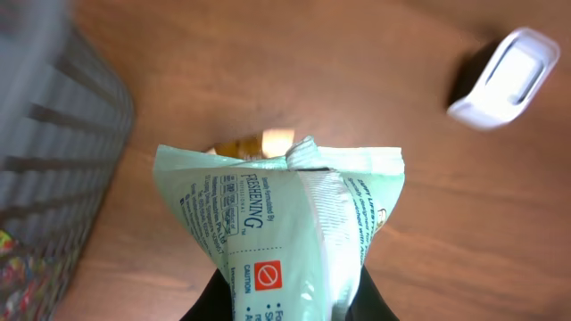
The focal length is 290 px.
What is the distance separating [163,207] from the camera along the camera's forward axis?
1.357 feet

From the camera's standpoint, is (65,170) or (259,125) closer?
(65,170)

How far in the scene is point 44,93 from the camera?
179 millimetres

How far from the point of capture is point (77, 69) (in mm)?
207

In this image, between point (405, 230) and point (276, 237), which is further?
point (405, 230)

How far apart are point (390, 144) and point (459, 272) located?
246 millimetres

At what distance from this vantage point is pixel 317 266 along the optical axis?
6.7 centimetres

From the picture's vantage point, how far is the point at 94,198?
1.058ft

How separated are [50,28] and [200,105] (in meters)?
0.267

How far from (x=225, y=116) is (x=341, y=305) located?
395 mm

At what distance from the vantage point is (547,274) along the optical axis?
50.9 centimetres

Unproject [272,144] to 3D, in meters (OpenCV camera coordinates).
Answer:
(-0.019, -0.025, 0.394)

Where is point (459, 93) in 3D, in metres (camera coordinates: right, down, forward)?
(0.286, -0.115, 0.478)

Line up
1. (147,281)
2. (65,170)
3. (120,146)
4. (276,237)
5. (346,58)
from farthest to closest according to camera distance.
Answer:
1. (346,58)
2. (147,281)
3. (120,146)
4. (65,170)
5. (276,237)

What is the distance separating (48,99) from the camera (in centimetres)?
18.4

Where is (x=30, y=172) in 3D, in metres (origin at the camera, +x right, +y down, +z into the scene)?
(-0.171, 0.007, 0.191)

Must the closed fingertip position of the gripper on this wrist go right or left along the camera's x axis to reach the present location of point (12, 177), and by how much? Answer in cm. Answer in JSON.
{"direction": "left", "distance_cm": 16.8}

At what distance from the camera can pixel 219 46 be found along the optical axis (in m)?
0.432

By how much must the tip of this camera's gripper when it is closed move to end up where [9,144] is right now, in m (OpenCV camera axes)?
(-0.158, -0.044, 0.069)

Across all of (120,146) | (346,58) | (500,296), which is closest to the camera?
(120,146)

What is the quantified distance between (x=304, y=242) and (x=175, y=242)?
1.289 ft

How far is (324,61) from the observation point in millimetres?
457

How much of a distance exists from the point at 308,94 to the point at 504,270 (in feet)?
1.487

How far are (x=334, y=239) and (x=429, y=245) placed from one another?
475mm

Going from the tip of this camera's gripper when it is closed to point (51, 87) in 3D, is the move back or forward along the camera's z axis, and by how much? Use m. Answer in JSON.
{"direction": "forward", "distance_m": 0.089}

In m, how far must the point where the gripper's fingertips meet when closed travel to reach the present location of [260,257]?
0.031
